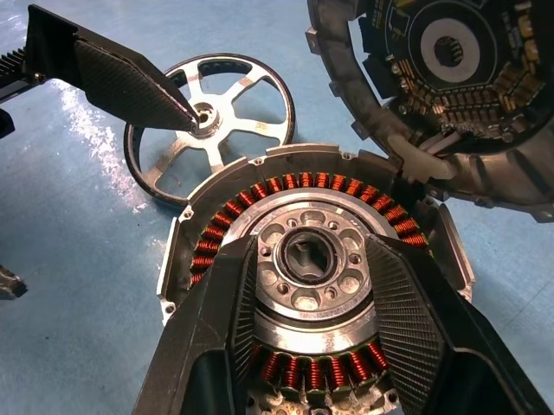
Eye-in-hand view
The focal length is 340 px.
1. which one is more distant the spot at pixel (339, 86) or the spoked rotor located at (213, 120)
the spoked rotor located at (213, 120)
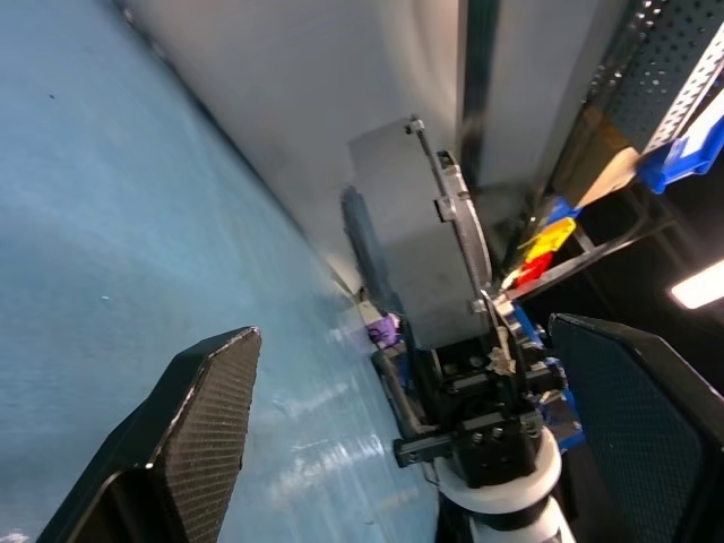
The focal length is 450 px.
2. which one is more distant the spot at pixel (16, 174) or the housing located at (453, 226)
the spot at pixel (16, 174)
